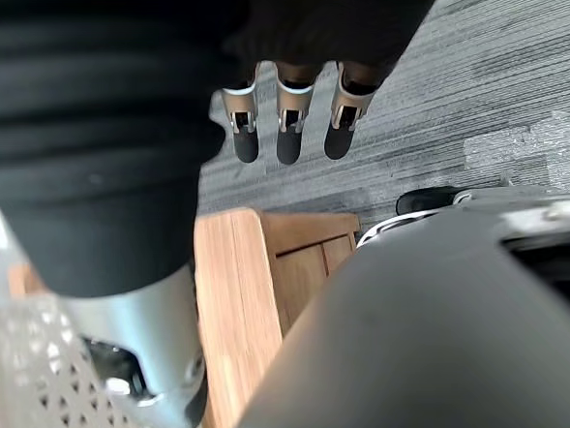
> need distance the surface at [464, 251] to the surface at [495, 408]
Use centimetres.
7.3 centimetres.
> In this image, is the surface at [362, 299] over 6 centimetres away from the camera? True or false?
True.
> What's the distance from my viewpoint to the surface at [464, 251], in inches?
5.6 inches.
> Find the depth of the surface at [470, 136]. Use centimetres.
59.8 centimetres.
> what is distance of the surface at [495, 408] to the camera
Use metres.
0.086 metres.
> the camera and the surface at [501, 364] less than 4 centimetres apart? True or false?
False.
